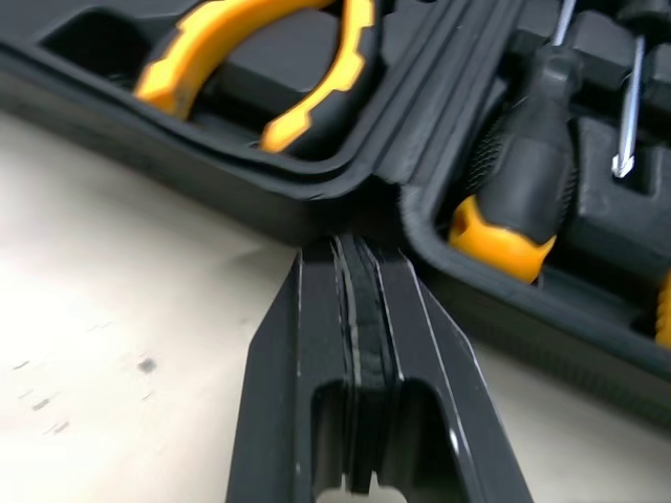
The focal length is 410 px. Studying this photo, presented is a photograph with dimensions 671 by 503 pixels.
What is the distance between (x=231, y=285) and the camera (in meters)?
0.103

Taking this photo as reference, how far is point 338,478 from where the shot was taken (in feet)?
0.208

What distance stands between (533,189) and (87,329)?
0.108 metres

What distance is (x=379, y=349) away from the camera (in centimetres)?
5.9

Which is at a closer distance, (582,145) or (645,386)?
(645,386)

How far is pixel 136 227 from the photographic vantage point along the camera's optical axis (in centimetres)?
10.8

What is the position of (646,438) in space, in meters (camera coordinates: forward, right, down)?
(0.096, 0.074, 0.045)

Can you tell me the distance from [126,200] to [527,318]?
0.336ft

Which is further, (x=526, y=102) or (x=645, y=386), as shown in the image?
(x=526, y=102)

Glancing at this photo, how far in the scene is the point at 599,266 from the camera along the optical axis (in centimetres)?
9.8

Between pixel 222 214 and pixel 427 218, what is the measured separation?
2.22 inches

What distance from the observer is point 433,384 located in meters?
0.055

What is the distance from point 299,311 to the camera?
6.4cm

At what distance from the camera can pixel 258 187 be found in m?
0.088

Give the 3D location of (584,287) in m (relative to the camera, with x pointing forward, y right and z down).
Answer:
(0.101, 0.062, 0.009)

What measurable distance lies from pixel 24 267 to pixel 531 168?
12.6cm

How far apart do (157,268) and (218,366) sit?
30mm

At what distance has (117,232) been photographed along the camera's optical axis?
0.352ft

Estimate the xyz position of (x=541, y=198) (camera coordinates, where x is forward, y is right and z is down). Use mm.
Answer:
(91, 46, -11)

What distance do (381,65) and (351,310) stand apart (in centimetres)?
7.6
